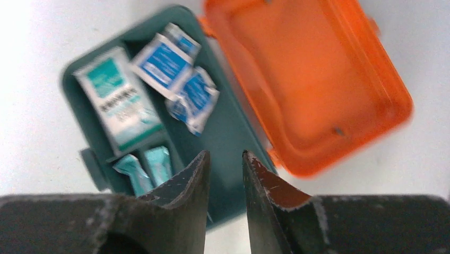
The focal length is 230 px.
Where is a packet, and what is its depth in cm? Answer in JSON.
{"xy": [111, 85], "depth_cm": 23.9}
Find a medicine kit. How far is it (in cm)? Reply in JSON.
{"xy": [322, 85], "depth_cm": 26.0}
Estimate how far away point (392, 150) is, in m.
0.33
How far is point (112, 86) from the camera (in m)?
0.24
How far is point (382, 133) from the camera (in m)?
0.24
